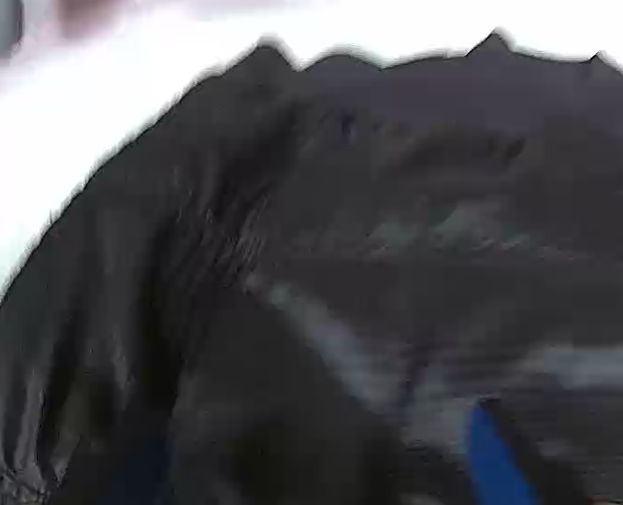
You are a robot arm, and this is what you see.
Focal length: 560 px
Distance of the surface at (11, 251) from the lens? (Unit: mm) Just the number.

278

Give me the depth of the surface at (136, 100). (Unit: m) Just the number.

0.388

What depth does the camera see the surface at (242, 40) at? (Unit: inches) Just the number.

18.1

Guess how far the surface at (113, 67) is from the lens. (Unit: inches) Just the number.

17.1

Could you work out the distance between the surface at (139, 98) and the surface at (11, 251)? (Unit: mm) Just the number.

162

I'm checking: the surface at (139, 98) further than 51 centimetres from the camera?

no

